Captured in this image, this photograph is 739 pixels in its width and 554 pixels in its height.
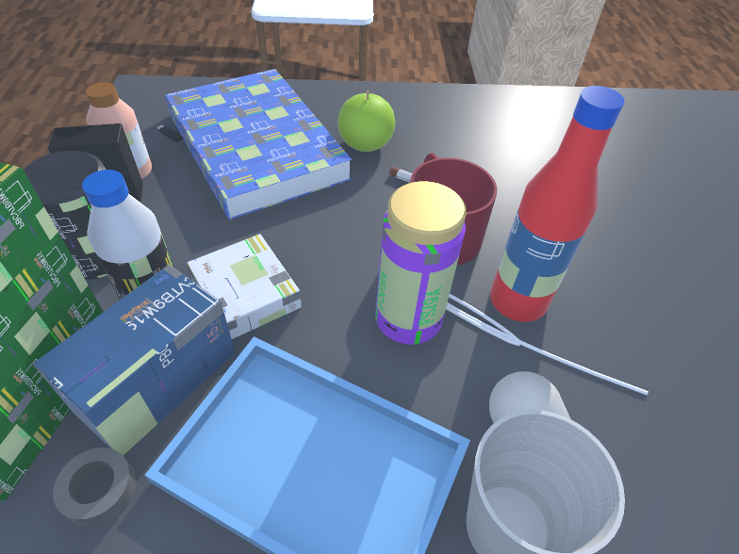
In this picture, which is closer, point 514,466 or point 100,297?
point 514,466

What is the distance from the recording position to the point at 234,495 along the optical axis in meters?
0.414

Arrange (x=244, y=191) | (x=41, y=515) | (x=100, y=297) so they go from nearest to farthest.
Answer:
1. (x=41, y=515)
2. (x=100, y=297)
3. (x=244, y=191)

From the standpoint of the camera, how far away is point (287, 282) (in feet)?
1.708

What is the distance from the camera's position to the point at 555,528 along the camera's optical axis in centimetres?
39.4

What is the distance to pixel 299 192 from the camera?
64.1 centimetres

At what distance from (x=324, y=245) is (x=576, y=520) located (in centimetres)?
35.8

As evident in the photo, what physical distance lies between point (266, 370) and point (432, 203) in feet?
0.696

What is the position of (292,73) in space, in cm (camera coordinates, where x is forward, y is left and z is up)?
(253.3, 36.2, 96.1)

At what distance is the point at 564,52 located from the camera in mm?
2093

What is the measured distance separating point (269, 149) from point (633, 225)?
1.453ft

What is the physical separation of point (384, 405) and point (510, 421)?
12.6 cm

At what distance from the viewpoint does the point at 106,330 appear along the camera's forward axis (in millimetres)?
415

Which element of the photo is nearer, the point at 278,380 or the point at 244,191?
the point at 278,380

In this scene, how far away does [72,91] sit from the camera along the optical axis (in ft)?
7.721

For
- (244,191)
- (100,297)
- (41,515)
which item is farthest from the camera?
(244,191)

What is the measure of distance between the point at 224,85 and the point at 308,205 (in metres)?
0.241

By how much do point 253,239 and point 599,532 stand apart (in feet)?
1.303

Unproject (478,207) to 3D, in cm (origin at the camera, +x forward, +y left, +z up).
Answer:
(60.0, -12.1, 7.7)

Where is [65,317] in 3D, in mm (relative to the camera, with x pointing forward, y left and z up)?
(422, 239, -32)

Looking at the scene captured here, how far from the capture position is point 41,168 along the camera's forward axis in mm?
489

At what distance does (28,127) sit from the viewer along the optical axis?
7.135ft

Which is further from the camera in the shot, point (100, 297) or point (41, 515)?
point (100, 297)
